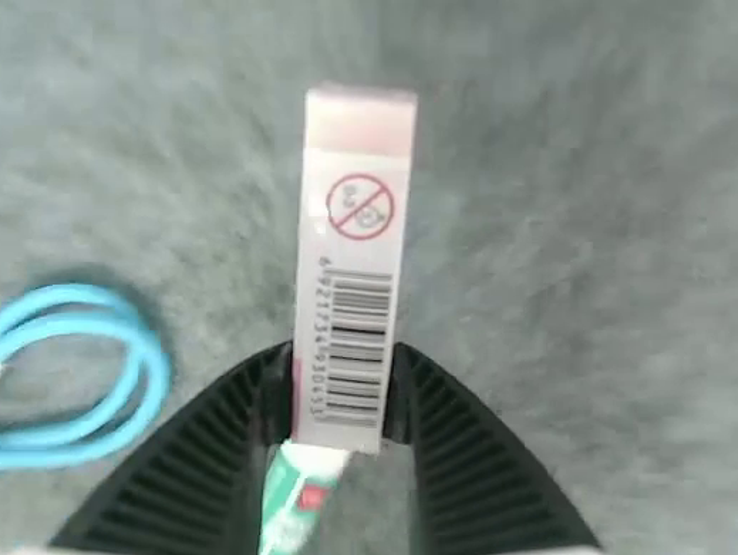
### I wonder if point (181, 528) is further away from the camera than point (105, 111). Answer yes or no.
No.

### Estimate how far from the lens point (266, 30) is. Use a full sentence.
By my estimate, point (266, 30) is 16.4 centimeters from the camera.

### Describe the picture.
Black ribbed gripper fingers hold a small white block with a barcode above a grey surface, with blue loops and a green-and-white object nearby.

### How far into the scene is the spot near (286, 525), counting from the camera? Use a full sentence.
Seen from the camera, the spot near (286, 525) lies at a depth of 18.3 centimeters.

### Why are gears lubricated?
Lubrication reduces friction and wear between the gear teeth.

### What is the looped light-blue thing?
A coiled cable or cord

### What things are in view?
White barcoded block, blue loops, green-and-white object, black gripper fingers

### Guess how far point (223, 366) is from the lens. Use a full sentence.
In camera coordinates, point (223, 366) has a depth of 19.1 centimeters.

